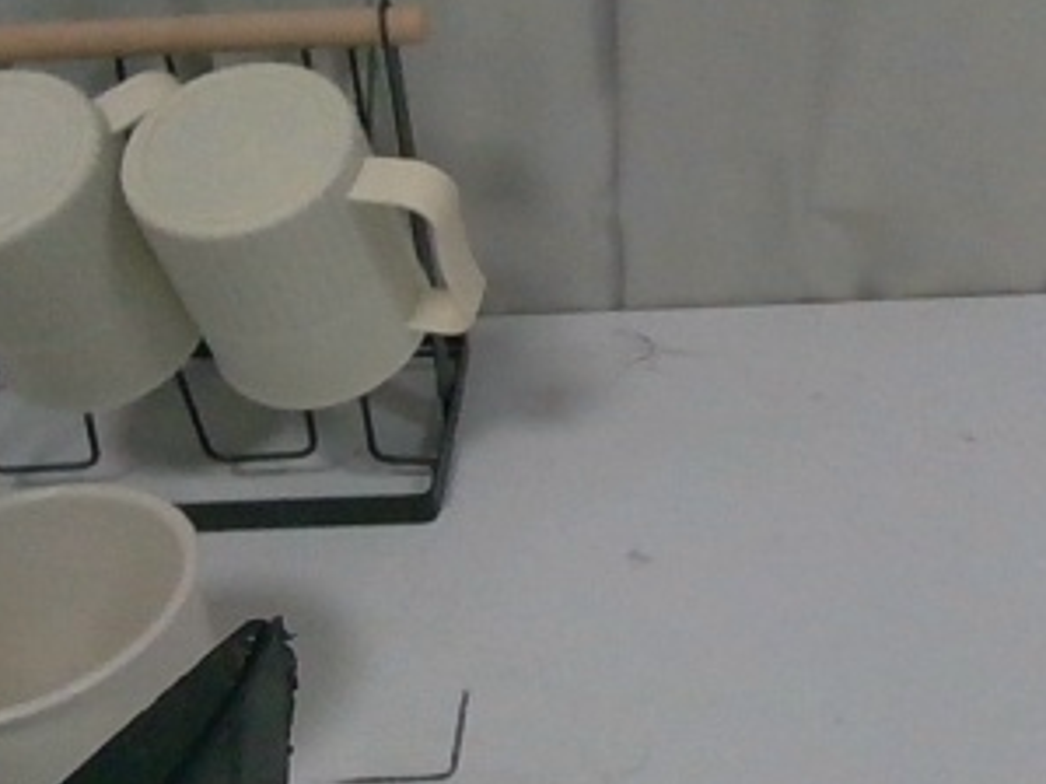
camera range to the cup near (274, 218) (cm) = 42
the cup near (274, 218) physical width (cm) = 8
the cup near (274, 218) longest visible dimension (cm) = 12
